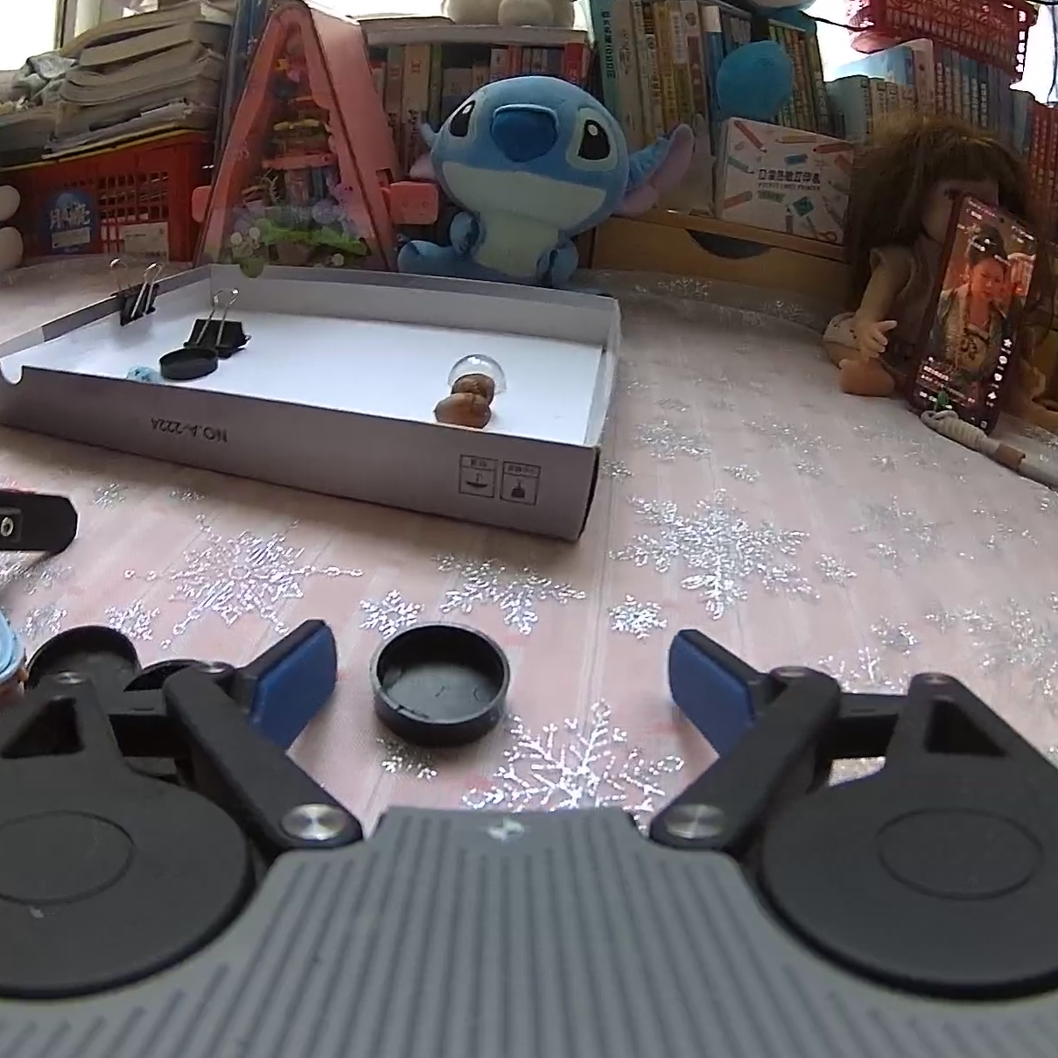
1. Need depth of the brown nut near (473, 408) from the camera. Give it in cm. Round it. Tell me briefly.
Somewhere near 28cm.
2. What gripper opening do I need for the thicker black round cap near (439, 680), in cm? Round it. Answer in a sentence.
It's about 3cm across.
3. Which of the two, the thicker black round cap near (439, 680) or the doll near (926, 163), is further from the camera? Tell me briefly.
The doll, by depth.
